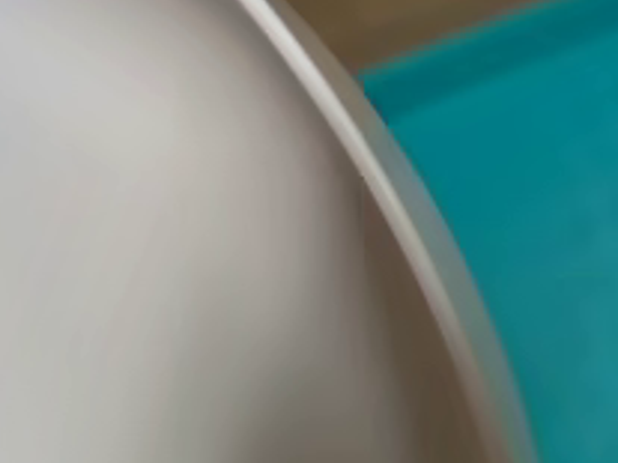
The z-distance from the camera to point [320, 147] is 9.3 cm.
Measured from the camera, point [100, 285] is 10.2 cm away.
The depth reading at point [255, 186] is 9.5 cm.
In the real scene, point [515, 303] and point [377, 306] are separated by 23.3 cm, point to point.
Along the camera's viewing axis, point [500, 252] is 32.2 cm out.
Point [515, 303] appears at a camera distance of 31.8 cm.
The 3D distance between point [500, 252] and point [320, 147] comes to 23.7 cm.
